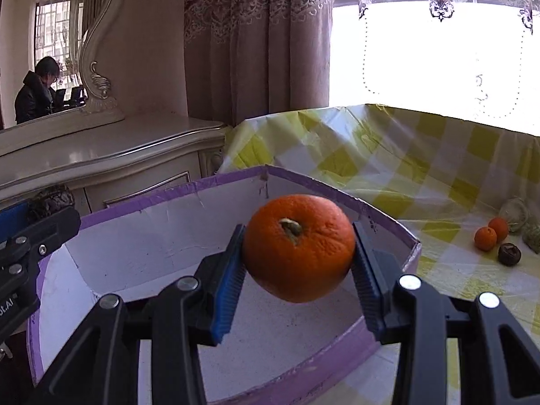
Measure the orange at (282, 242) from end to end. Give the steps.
Real size ≈ 4.0 cm
Edge pixels: (245, 232), (350, 262)
Apparent size = √((350 - 245)² + (262 - 232)²) = 109 px
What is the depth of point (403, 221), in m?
0.43
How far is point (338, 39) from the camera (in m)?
0.65
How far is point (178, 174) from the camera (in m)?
0.58
